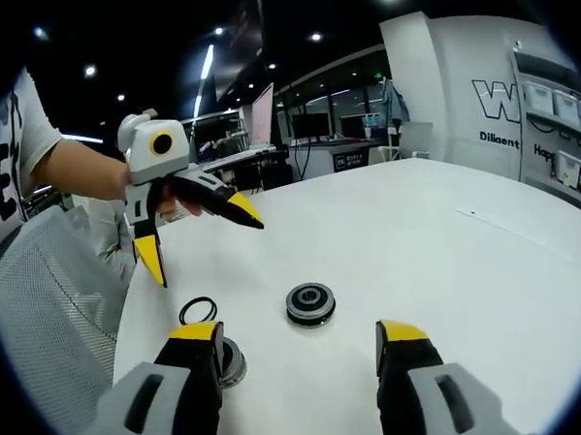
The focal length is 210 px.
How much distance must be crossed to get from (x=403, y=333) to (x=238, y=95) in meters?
5.529

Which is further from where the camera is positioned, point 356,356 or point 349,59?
point 349,59

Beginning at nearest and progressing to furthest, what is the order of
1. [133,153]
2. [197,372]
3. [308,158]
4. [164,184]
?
1. [197,372]
2. [133,153]
3. [164,184]
4. [308,158]

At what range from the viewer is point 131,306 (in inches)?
7.65

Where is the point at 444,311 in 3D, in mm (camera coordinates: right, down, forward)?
(139, 83, 131)

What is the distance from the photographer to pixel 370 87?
9.758 ft

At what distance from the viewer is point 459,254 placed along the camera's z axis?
19.5cm

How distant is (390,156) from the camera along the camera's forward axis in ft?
6.979

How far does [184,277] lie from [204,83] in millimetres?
4372

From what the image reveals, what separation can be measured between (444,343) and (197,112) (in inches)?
235.95

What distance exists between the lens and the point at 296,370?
0.118m

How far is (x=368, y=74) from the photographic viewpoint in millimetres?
2835

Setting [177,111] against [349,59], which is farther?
[177,111]

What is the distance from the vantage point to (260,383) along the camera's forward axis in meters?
0.110

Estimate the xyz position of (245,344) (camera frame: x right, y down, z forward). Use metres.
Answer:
(-0.038, 0.106, 0.146)

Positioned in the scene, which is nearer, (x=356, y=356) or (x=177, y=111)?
(x=356, y=356)

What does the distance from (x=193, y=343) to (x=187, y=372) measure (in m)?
0.032

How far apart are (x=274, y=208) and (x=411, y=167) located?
60.0 cm

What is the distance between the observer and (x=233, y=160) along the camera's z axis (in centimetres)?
66.2

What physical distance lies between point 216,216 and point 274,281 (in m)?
0.297

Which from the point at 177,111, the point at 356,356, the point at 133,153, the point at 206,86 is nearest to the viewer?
the point at 356,356

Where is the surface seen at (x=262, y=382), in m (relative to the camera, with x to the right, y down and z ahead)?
(-0.021, 0.118, 0.111)

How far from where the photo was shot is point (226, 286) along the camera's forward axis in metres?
0.224
